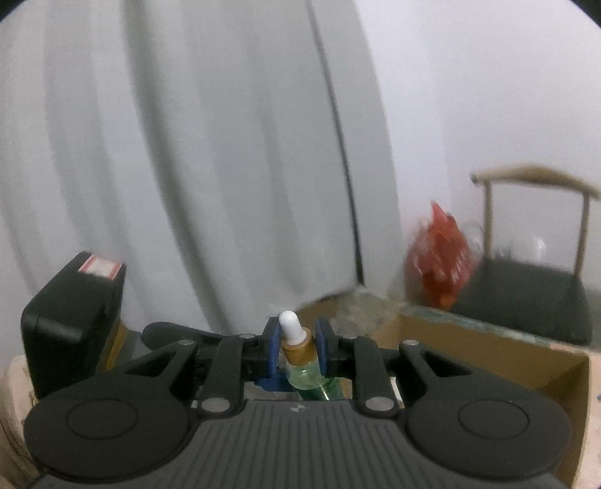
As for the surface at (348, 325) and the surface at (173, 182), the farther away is the surface at (348, 325).
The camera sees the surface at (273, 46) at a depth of 101.3cm.
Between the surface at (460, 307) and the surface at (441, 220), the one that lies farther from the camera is the surface at (441, 220).
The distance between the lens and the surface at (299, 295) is 143.3cm.
